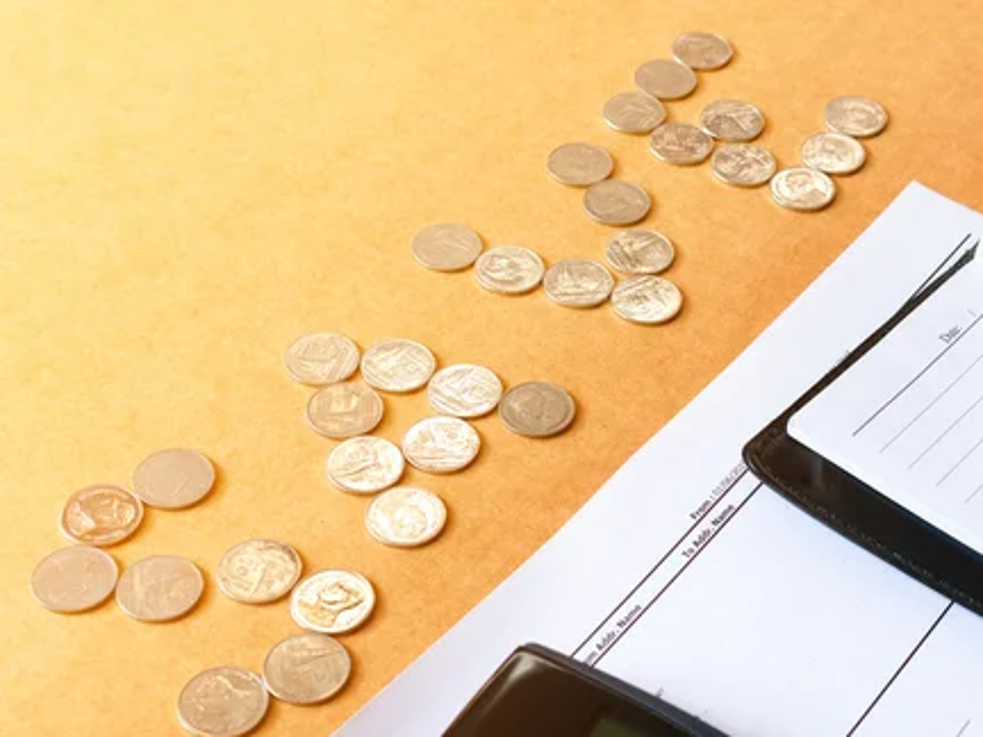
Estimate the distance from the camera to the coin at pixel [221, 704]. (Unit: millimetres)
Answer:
The coin at pixel [221, 704] sits 437 millimeters from the camera.
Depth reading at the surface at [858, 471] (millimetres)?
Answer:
The estimated depth of the surface at [858, 471] from the camera is 468 millimeters.
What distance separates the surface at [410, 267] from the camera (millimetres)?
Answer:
The z-distance from the camera to the surface at [410, 267] is 531 millimeters.
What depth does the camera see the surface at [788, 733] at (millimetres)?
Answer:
In this image, the depth of the surface at [788, 733] is roughly 435 millimeters.
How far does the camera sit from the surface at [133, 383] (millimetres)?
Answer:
By my estimate, the surface at [133, 383] is 498 millimeters from the camera.
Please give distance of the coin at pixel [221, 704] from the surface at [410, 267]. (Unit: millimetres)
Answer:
The coin at pixel [221, 704] and the surface at [410, 267] sit about 143 millimeters from each other.
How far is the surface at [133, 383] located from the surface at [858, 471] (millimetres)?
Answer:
The real-world distance between the surface at [133, 383] and the surface at [858, 471] is approximately 178 millimeters.
